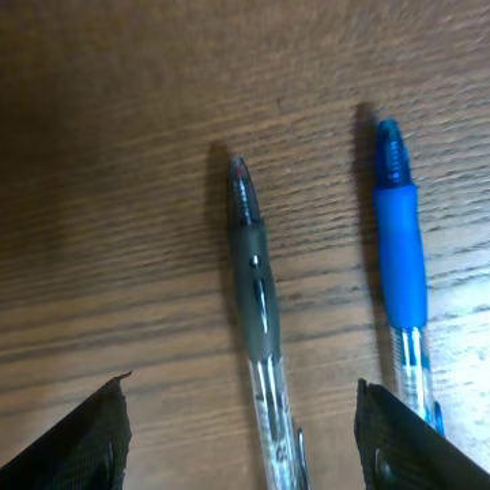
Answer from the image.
How distant is the blue pen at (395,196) from the gripper fingertips? Answer in mm.
Answer:
64 millimetres.
